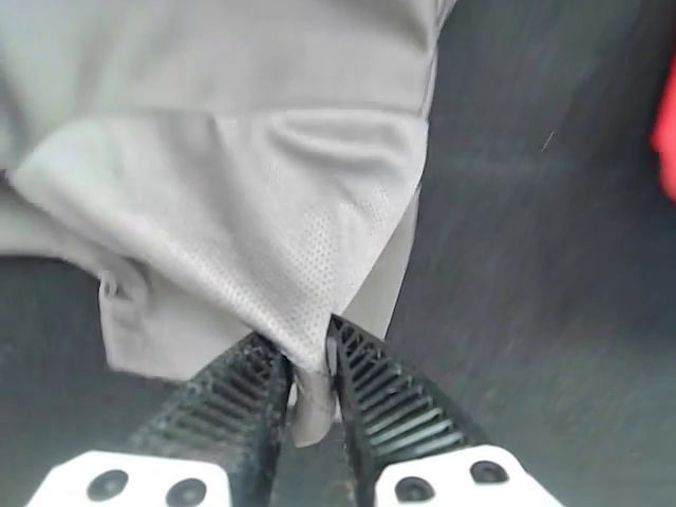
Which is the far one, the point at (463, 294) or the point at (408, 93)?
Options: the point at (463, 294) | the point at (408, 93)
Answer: the point at (463, 294)
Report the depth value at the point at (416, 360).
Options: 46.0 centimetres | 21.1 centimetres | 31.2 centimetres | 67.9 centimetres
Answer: 21.1 centimetres
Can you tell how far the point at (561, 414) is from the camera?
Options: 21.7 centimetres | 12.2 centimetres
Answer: 21.7 centimetres
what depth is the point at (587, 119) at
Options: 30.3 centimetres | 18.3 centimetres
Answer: 18.3 centimetres
